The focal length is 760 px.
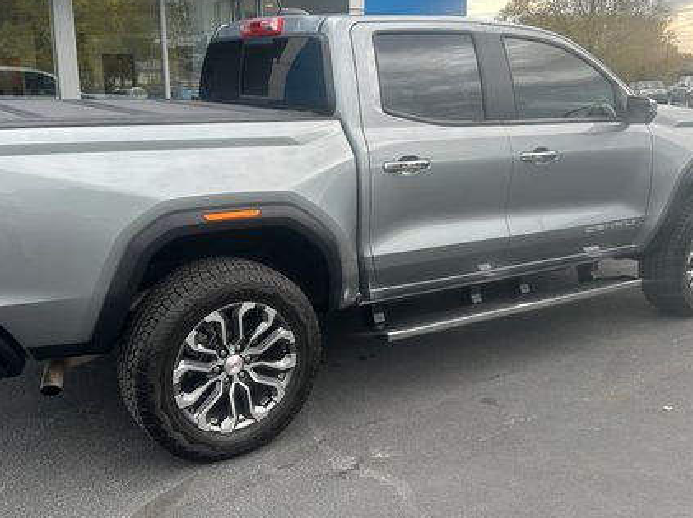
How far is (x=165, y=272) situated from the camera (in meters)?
3.32

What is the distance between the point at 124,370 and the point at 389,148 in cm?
160

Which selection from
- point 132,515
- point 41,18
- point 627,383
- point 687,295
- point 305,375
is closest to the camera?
point 132,515

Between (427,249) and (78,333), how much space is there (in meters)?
1.75

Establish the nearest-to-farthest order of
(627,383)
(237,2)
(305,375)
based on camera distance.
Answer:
(305,375) → (627,383) → (237,2)

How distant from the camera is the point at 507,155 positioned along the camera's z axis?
4135mm

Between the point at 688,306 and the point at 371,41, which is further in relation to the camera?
the point at 688,306

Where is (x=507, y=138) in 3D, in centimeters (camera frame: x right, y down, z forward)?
(88, -66, 415)

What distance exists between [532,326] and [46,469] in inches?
128

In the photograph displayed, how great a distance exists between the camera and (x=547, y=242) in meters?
4.41

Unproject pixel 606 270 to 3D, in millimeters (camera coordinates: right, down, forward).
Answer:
(2166, 94, 6422)

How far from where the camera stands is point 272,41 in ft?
13.6

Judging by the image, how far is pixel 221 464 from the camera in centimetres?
334

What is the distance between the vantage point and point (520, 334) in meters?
5.05

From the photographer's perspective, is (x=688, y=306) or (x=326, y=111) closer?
(x=326, y=111)

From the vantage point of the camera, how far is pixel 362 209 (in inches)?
142

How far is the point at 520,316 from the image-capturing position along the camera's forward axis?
213 inches

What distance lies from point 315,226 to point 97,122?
1039 millimetres

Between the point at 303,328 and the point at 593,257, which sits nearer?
the point at 303,328

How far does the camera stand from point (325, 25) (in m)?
3.73

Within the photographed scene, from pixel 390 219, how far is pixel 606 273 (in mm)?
3247

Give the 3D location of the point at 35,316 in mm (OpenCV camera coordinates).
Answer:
(-1189, 220, 2852)

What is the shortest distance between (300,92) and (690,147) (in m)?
2.72
